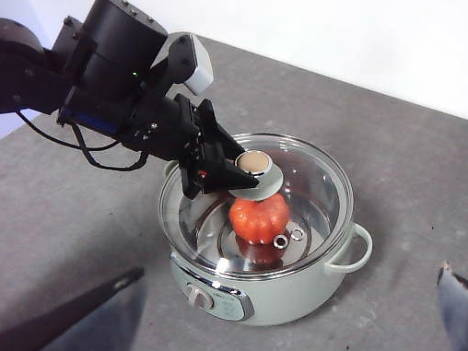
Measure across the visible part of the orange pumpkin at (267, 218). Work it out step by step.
Physical span ≈ 7.8 cm
Edge pixels: (231, 223), (288, 216)
Apparent span = √((288 - 231)² + (223 - 216)²) = 57 px
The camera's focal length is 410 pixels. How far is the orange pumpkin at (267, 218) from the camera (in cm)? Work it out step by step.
Distance from the camera = focal length × physical span / apparent span = 410 × 7.8 / 57 = 56.1 cm
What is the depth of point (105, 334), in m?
0.103
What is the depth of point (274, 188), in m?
0.493
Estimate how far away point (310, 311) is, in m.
0.532
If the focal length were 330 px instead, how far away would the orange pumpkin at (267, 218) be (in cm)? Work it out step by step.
Distance from the camera = focal length × physical span / apparent span = 330 × 7.8 / 57 = 45.2 cm
